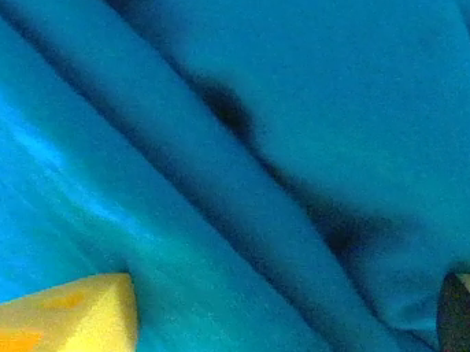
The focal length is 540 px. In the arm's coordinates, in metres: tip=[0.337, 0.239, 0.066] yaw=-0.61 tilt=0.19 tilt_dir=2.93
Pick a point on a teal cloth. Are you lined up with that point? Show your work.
Teal cloth: pixel (143, 56)
Where the gripper would land: (290, 300)
Gap right in the image ≈ -0.022 m
Gap up in the image ≈ 0.045 m
Image right, in the arm's axes = (cos(yaw), sin(yaw)) = (cos(-0.61), sin(-0.61)) = (0.820, -0.573)
Image up, in the arm's axes = (-sin(yaw), cos(yaw)) = (0.573, 0.820)
Move = gap right × image right + gap up × image up = -0.022 × (0.820, -0.573) + 0.045 × (0.573, 0.820) = (0.008, 0.050) m
New position = tip + move = (0.337, 0.239) + (0.008, 0.050) = (0.345, 0.289) m
Distance to move = √(0.008² + 0.050²) = 0.051 m
Lined up (within 0.02 m)? 0.051 ≥ 0.02, so no
